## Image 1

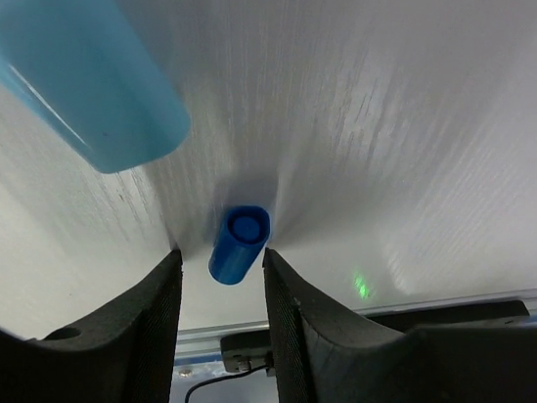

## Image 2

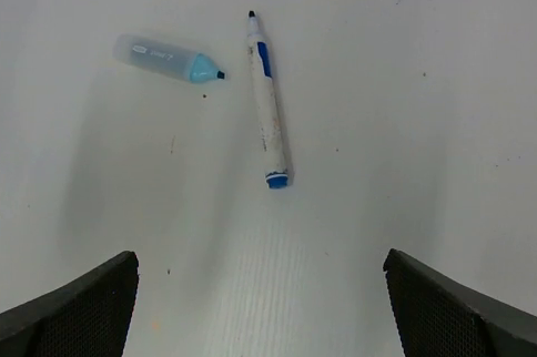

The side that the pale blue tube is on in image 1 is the left.
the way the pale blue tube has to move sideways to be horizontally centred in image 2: right.
